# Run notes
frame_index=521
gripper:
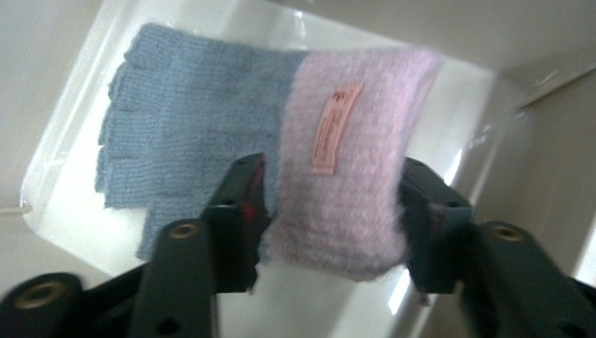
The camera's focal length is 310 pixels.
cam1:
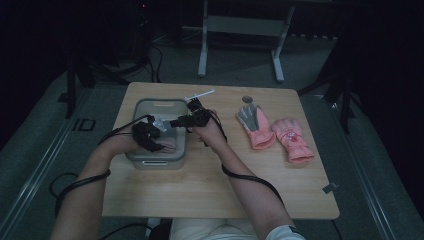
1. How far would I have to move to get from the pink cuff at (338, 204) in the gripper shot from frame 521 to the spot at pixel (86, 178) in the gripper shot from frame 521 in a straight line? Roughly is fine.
Estimated: 6 inches.
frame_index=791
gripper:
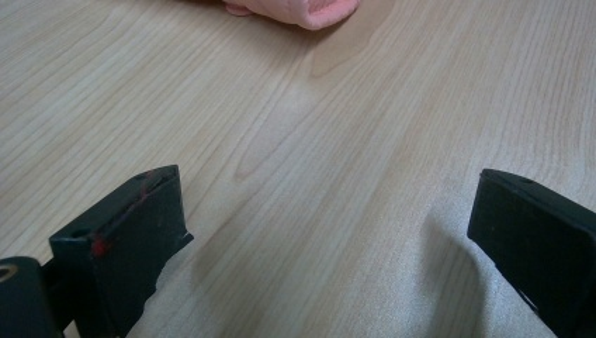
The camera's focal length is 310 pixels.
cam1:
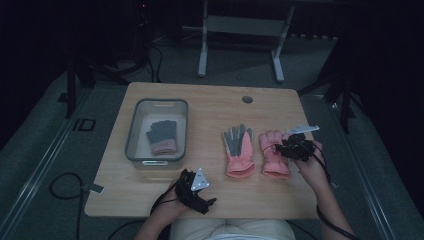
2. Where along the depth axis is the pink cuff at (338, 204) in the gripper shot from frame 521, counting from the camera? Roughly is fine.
Close to 3 inches.
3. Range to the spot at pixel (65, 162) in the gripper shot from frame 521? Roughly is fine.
The camera is 7 inches from the spot at pixel (65, 162) in the gripper shot from frame 521.
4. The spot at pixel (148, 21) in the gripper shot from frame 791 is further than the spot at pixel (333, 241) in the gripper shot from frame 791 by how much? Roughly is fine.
Just about 3 inches.
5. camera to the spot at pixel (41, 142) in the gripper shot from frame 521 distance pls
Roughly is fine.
I'd estimate 7 inches.
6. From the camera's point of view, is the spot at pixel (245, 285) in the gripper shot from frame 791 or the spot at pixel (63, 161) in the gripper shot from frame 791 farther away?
Looks like the spot at pixel (63, 161) in the gripper shot from frame 791.
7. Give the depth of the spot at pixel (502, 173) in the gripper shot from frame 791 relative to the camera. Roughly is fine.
It's roughly 3 inches from the lens.
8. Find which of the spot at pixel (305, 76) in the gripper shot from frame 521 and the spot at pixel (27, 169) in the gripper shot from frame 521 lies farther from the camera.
The spot at pixel (27, 169) in the gripper shot from frame 521 lies farther out.
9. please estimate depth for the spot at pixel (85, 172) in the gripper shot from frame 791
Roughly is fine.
5 inches or so.
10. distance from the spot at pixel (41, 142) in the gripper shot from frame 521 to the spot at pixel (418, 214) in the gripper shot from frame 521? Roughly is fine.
Just about 8 inches.
